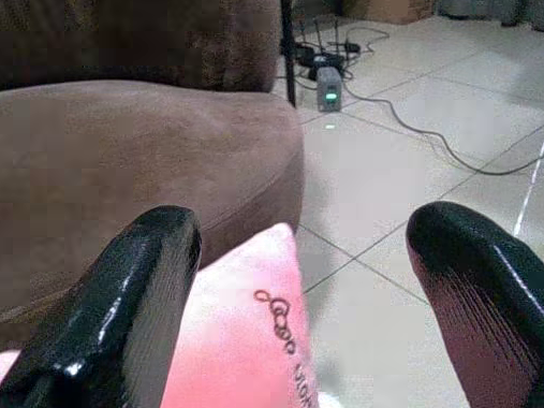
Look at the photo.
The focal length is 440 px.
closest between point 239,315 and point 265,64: Point 239,315
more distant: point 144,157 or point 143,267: Point 144,157
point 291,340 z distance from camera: 38.2 cm
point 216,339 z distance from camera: 34.9 cm
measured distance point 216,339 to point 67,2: 63.3 cm
